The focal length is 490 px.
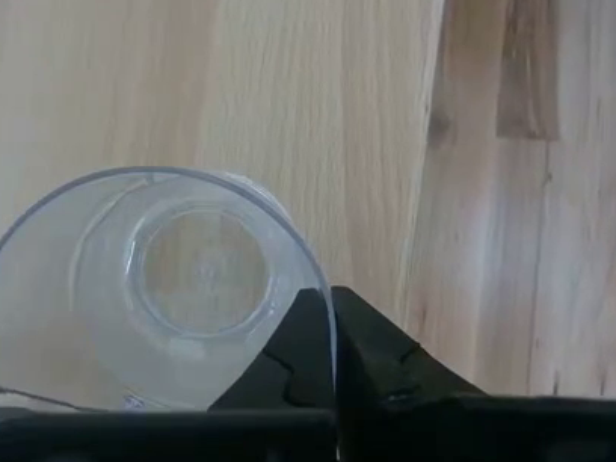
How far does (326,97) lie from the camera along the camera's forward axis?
18.7 cm

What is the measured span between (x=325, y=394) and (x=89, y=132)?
0.169 metres

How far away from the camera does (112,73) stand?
0.194 metres

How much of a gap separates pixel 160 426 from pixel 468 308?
0.313 metres

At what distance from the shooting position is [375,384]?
6.7 cm

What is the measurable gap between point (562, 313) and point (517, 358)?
0.040 m

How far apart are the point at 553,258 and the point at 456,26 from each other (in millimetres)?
165

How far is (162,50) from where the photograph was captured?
0.193 meters

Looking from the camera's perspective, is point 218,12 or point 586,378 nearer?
point 218,12

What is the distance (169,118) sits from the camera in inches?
7.51

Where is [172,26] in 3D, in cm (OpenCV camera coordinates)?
(-5.5, -8.3, 19.3)

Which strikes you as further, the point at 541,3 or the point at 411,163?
the point at 541,3

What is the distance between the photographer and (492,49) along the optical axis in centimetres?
33.2

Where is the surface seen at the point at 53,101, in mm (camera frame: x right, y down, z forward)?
(-107, -54, 195)

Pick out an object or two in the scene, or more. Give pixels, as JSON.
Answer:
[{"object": "small clear cup", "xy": [147, 289]}]

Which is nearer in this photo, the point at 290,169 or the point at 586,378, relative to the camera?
the point at 290,169

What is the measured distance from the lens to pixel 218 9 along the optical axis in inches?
7.55

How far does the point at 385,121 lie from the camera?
0.608ft
